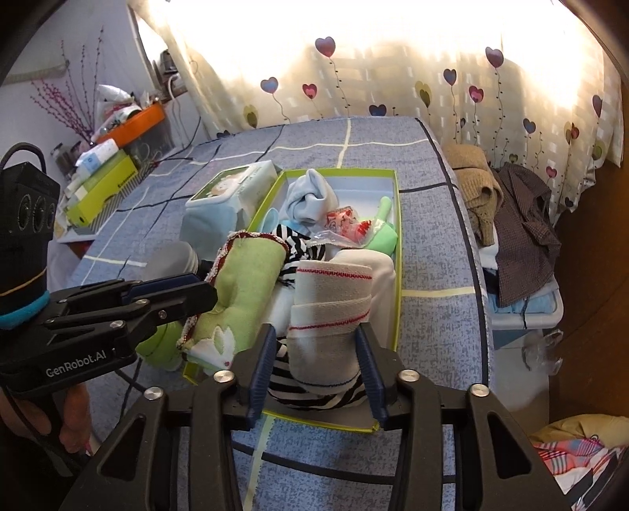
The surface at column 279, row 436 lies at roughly 14.8 cm from the camera.
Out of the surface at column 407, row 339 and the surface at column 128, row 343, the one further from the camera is the surface at column 407, row 339.
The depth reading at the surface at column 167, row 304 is 11.6 cm.
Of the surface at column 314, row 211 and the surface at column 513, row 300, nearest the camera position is the surface at column 314, row 211.
